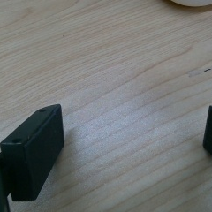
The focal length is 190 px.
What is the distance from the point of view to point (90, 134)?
0.11 meters

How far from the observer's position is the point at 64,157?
101 mm

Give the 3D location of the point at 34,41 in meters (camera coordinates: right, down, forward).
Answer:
(-0.051, -0.046, 0.141)

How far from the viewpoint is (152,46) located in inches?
5.35

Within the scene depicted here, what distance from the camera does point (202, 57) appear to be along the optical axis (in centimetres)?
13.0

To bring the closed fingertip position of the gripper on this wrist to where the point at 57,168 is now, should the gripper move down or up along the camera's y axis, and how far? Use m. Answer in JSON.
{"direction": "down", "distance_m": 0.024}

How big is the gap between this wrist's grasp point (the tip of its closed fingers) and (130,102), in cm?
1.0

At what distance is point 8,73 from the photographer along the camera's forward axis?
12.8 centimetres

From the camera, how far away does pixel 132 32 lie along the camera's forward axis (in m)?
0.14

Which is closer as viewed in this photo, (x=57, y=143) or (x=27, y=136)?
(x=27, y=136)

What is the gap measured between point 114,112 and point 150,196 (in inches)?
1.89

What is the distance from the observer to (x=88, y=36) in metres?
0.14

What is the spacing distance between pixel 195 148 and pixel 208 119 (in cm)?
2.4

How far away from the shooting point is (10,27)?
14.9cm

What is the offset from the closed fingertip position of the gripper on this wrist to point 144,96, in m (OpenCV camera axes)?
(0.008, -0.013, 0.004)

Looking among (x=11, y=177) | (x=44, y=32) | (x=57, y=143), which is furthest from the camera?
(x=44, y=32)

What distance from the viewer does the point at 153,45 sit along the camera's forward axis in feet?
0.45

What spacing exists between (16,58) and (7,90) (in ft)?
0.09

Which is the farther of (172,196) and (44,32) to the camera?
(44,32)

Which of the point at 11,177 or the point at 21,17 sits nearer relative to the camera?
the point at 11,177

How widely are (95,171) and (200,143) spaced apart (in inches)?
2.27

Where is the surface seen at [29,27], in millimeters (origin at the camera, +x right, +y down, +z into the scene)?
(-58, -59, 148)

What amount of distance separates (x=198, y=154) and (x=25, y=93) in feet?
0.35

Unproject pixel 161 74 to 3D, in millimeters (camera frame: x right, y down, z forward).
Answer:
(37, -21, 124)

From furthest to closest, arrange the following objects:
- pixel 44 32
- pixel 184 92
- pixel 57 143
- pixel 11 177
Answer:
1. pixel 44 32
2. pixel 184 92
3. pixel 57 143
4. pixel 11 177

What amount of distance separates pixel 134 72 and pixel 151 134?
4.3 cm

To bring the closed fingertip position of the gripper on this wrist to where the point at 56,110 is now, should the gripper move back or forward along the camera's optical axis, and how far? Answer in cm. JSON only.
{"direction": "back", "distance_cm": 2.8}
